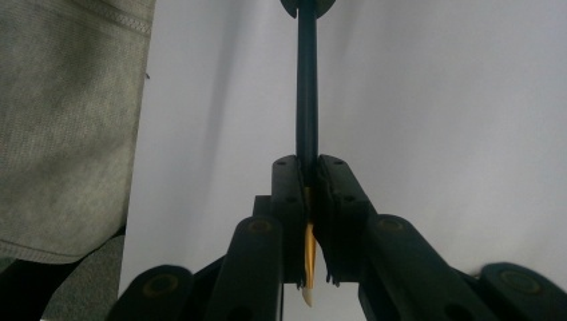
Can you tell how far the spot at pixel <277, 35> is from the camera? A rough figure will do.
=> ~18 centimeters
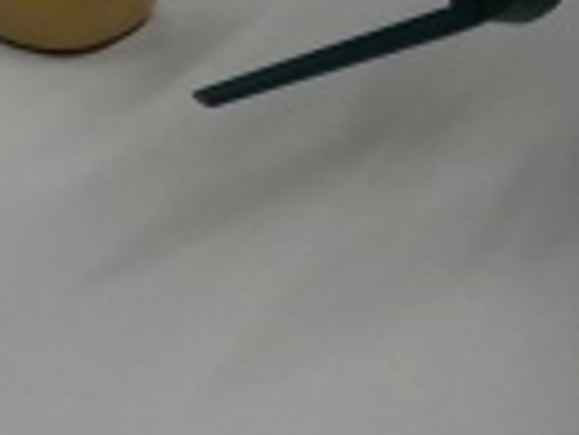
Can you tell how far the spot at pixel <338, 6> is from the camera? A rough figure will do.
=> ~46 centimeters
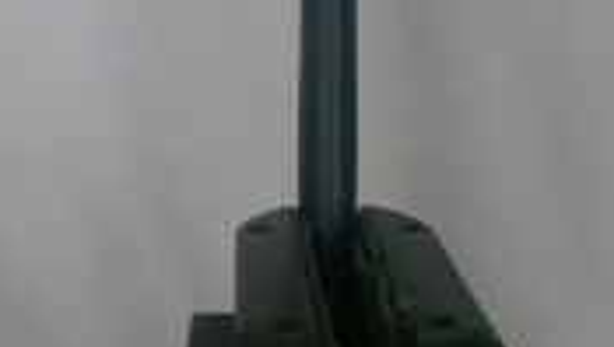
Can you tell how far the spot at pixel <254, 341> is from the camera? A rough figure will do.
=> ~7 centimeters
